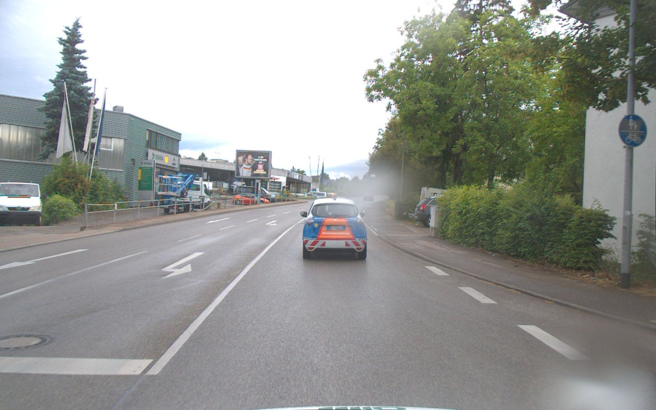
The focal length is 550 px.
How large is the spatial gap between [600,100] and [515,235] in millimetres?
4423

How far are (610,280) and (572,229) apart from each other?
1.82 m

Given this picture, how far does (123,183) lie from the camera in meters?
43.1

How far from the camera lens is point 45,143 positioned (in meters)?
36.1

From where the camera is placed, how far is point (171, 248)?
641 inches

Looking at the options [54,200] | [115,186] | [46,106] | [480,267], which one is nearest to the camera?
[480,267]

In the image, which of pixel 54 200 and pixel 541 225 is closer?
pixel 541 225

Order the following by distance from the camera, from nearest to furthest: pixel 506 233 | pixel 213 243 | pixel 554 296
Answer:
pixel 554 296 < pixel 506 233 < pixel 213 243

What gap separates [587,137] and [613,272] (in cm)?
752

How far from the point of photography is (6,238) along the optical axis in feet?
59.7

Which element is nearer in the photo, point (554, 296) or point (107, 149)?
point (554, 296)

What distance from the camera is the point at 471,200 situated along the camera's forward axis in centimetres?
1752

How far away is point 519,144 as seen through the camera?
31454 mm

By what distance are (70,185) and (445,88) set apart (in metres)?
24.9

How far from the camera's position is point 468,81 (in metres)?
34.9

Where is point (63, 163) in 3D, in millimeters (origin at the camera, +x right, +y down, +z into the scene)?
(-16163, -2170, 33016)

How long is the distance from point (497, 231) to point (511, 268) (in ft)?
13.0

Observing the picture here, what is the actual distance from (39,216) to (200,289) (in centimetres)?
2043

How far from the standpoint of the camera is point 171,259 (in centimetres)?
1375

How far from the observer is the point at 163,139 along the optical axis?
165 ft

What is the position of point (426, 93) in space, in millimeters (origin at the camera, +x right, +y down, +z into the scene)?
(6195, -6871, 36642)

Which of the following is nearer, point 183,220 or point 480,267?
point 480,267

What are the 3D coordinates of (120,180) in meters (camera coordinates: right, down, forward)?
(-16.46, -1.54, 42.59)
